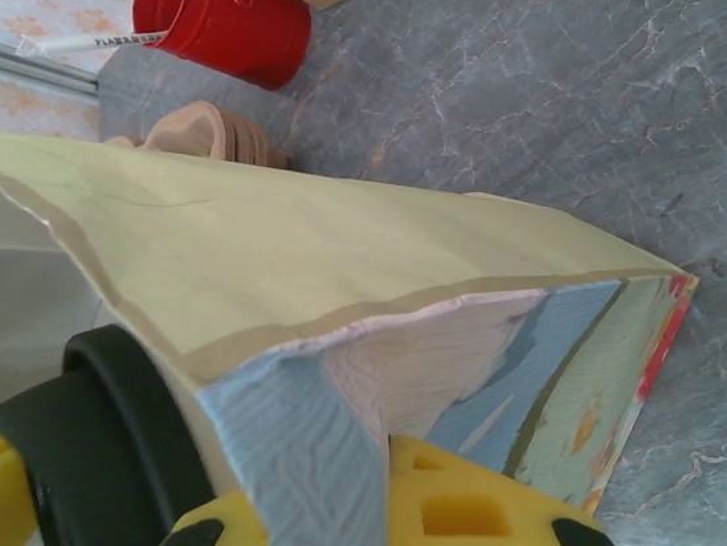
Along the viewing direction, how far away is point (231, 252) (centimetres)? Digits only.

7.9

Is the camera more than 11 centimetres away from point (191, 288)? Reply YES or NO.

NO

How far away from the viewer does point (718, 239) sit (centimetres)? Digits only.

23.7

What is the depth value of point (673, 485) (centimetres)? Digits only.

24.6

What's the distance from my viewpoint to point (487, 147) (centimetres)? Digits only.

32.7

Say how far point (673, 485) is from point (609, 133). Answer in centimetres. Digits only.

18.3

